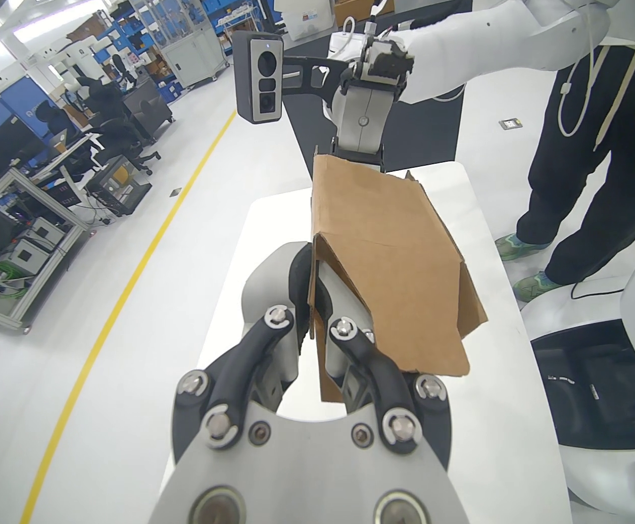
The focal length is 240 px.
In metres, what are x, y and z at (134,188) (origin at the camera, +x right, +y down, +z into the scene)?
(-1.997, -0.805, 2.496)

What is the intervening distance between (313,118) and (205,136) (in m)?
2.594

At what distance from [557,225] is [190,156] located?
3.276 m

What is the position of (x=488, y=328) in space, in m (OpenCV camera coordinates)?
(0.273, 0.105, 0.381)

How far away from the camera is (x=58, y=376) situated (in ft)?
4.773

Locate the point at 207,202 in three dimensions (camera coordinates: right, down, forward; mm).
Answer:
(-966, -526, 2087)

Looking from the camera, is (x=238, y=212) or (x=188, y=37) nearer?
(x=238, y=212)

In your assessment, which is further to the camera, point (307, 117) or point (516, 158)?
point (516, 158)

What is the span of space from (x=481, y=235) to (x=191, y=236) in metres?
1.935

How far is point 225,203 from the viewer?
6.570ft

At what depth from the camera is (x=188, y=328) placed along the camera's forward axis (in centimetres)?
138.6

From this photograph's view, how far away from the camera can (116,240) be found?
7.215 feet

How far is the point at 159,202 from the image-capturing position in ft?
7.782

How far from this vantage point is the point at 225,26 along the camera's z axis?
5.079 metres

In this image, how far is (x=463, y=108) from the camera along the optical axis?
1.839 meters

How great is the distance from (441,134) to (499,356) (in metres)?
1.072

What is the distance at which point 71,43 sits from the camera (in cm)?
269.6

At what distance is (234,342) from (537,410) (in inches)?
20.13

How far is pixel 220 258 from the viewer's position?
1.636 m

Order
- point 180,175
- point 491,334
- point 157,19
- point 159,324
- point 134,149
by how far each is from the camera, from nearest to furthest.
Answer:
point 491,334
point 159,324
point 180,175
point 134,149
point 157,19

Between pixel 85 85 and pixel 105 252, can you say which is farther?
pixel 85 85

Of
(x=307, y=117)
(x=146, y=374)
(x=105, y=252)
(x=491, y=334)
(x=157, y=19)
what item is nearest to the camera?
(x=491, y=334)

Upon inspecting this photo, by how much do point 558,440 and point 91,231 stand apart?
373.2 cm
